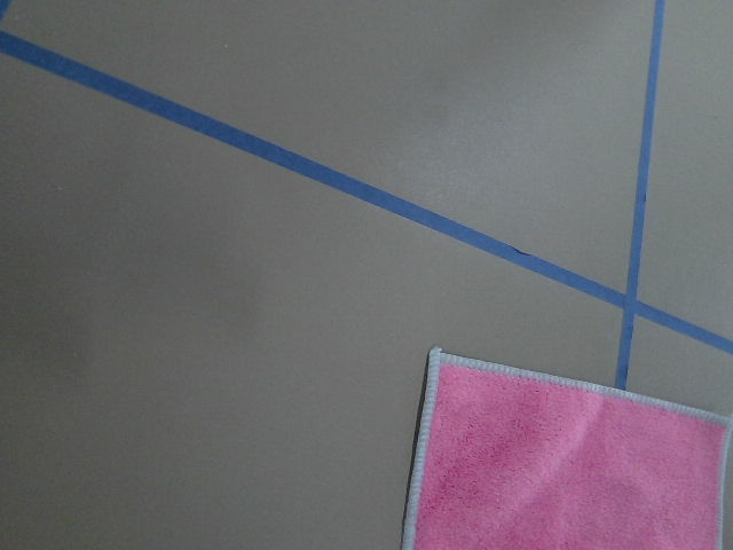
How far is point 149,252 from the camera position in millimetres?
252

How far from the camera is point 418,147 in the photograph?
31.9cm

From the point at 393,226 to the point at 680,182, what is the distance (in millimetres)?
253

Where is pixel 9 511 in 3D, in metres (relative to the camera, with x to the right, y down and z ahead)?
(-0.147, 0.096, 0.217)

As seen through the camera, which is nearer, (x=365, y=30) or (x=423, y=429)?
(x=423, y=429)

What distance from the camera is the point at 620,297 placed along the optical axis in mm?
366

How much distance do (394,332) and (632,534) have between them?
20.4cm

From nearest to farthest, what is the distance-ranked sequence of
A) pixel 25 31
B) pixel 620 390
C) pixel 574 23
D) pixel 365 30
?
1. pixel 25 31
2. pixel 365 30
3. pixel 620 390
4. pixel 574 23

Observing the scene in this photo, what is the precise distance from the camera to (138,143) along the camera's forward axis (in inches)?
10.12

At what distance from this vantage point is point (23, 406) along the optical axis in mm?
224

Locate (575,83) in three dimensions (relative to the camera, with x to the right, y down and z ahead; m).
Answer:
(0.149, -0.139, 0.379)

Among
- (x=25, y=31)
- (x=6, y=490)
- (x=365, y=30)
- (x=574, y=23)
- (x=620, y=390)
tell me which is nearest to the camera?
(x=6, y=490)

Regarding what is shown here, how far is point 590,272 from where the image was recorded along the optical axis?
0.358 metres

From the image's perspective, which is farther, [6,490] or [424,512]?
[424,512]

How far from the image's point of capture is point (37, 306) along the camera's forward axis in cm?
23.1

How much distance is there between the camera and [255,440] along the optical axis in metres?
0.259

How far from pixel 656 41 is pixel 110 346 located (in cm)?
44.9

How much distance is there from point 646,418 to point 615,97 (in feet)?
0.757

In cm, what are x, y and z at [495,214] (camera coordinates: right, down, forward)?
(8.1, -3.9, 33.4)

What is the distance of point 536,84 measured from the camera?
36.4 centimetres

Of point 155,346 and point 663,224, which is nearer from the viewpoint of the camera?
point 155,346

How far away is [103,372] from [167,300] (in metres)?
0.042

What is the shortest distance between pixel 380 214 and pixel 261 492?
0.158m
